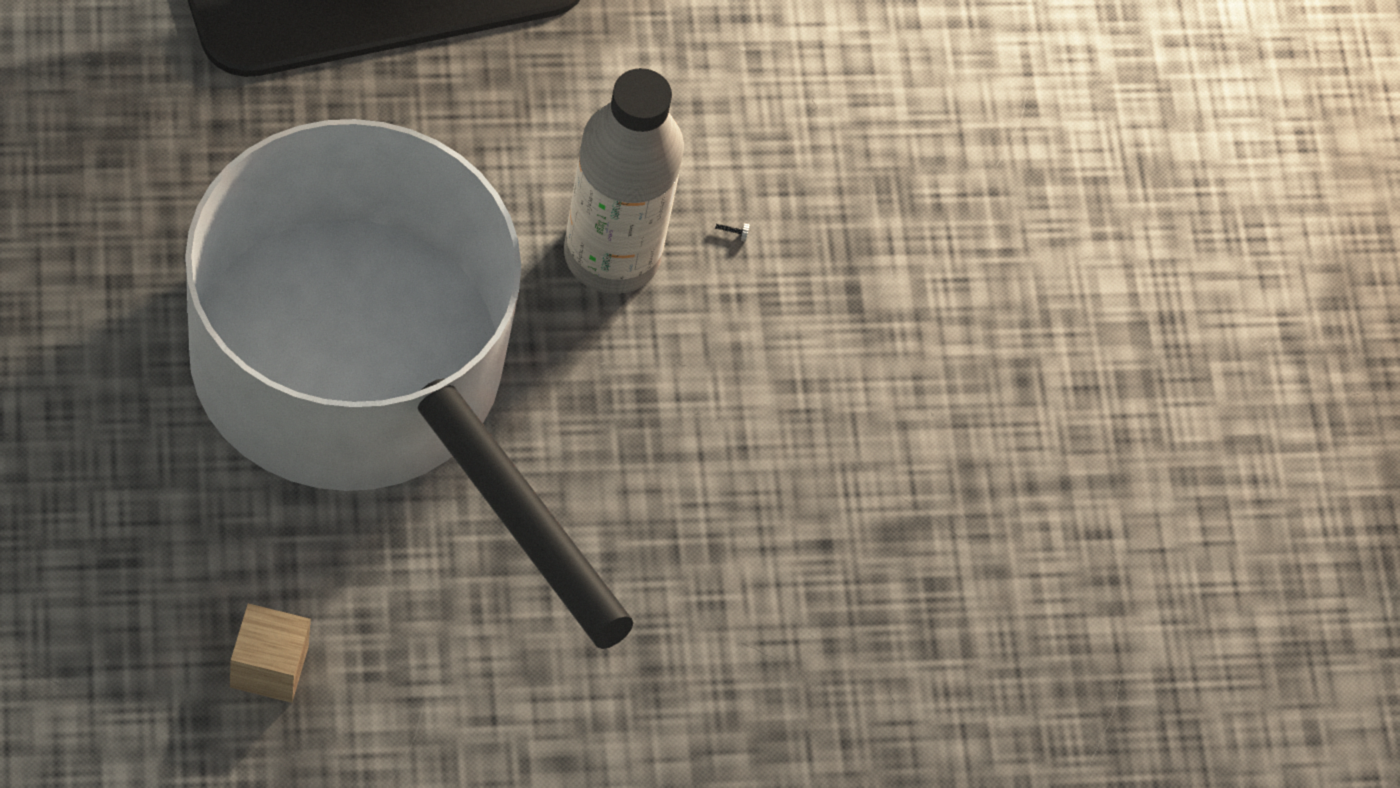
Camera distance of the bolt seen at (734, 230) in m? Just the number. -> 2.24
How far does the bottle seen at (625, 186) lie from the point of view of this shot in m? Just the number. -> 2.12
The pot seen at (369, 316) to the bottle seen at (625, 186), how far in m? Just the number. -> 0.17
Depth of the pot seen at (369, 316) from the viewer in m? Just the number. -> 2.19
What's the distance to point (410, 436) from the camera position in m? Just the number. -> 2.10
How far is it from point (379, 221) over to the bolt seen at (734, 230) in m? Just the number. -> 0.19
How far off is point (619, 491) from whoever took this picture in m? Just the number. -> 2.16
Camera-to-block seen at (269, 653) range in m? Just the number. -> 2.06
